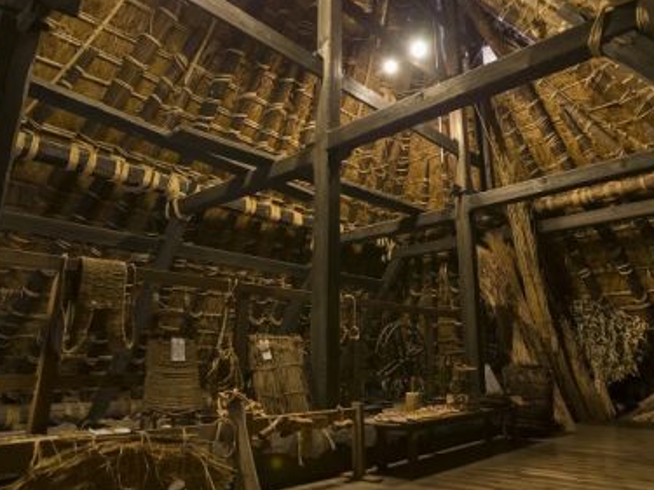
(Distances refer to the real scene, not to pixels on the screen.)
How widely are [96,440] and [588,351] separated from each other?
6.83m

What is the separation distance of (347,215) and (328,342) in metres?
4.30

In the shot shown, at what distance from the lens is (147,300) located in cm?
573

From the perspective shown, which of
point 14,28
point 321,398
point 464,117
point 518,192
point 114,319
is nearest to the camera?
point 14,28

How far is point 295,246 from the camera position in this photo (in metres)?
7.84

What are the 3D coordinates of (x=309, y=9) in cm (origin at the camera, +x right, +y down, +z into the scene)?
(-23, -335, 679)

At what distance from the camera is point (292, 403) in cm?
401

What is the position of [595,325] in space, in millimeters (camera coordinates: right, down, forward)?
(4104, 1212, 7237)

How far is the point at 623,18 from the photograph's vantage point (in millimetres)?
2389

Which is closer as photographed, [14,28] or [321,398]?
[14,28]

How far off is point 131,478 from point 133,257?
14.9 ft

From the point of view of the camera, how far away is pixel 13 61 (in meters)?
2.55

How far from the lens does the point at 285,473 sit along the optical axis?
11.4 feet

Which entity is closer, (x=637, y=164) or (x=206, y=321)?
(x=637, y=164)

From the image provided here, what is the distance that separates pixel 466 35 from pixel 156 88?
4.32 metres

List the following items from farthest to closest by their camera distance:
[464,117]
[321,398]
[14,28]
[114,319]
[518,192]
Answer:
[464,117], [518,192], [321,398], [114,319], [14,28]

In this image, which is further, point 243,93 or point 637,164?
point 243,93

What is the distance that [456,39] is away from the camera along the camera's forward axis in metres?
6.46

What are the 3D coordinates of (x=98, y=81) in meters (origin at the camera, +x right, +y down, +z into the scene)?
(-2.51, -1.83, 5.56)

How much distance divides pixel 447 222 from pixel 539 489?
11.0ft

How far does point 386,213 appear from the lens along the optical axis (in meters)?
7.86

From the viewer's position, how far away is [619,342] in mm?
7034

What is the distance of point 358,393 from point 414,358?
382cm
